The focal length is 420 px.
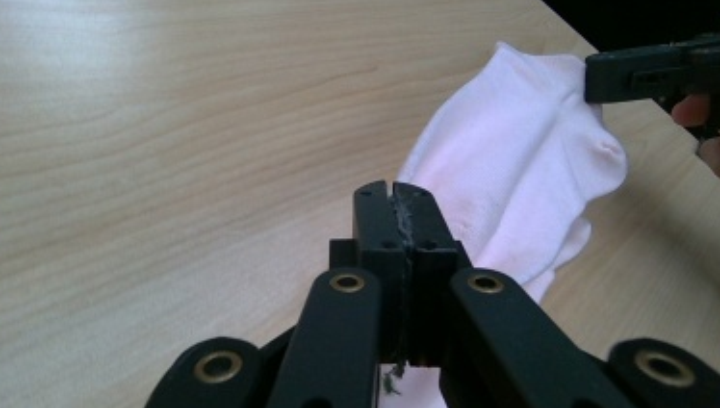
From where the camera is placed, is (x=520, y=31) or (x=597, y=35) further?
(x=597, y=35)

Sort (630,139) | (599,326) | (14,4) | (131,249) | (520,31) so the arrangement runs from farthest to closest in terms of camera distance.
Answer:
(520,31) > (630,139) > (599,326) > (14,4) > (131,249)

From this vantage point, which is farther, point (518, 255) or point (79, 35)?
point (79, 35)

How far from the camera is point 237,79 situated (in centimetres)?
21.0

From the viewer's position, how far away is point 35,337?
0.12 metres

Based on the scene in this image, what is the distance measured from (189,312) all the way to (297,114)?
0.376ft

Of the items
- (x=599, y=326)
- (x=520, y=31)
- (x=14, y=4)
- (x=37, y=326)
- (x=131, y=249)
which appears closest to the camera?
(x=37, y=326)

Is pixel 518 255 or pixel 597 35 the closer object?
pixel 518 255

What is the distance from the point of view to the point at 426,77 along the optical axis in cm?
28.6

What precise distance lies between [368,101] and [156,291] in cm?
15.8

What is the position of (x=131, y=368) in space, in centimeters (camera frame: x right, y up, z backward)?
(-6.8, -4.9, -12.1)

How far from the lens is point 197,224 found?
15.6 centimetres

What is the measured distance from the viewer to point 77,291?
126mm

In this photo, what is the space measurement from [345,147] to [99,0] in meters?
0.14

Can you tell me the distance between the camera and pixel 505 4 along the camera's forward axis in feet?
1.43

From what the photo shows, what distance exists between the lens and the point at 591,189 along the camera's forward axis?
0.19 metres

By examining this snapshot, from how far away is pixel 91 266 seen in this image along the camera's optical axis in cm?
13.2

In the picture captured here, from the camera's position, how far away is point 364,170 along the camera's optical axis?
21.0cm

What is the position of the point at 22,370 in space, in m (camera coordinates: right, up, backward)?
(-0.092, -0.046, -0.110)

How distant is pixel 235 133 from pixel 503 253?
0.12m

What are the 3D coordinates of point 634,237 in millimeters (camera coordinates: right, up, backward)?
(180, -22, -277)

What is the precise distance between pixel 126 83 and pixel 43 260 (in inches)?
3.48
